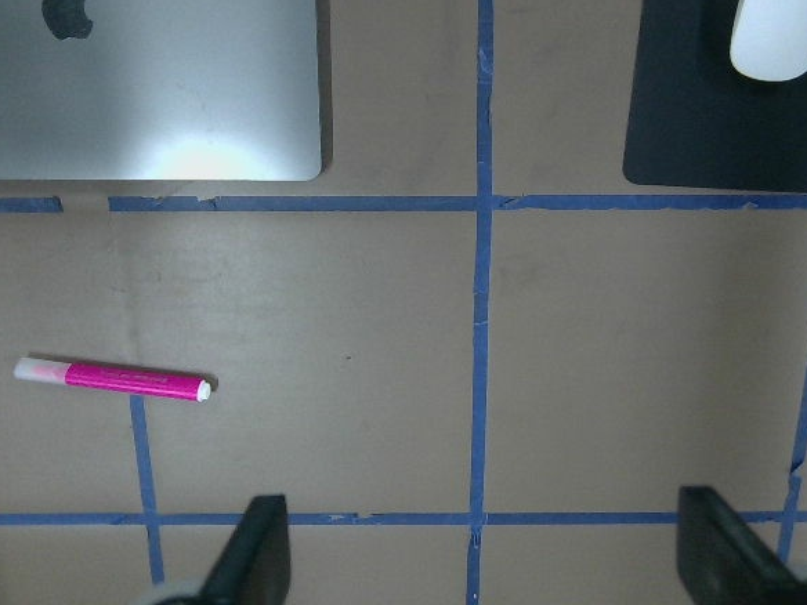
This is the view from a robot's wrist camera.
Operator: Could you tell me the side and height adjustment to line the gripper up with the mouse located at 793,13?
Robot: Right: 0.207 m / up: 0.195 m.
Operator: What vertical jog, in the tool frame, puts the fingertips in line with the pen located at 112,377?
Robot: Down: 0.041 m.
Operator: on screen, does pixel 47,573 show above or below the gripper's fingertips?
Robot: Below.
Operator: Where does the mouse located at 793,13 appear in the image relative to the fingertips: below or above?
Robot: Above.
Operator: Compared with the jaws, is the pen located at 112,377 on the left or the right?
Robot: Left.
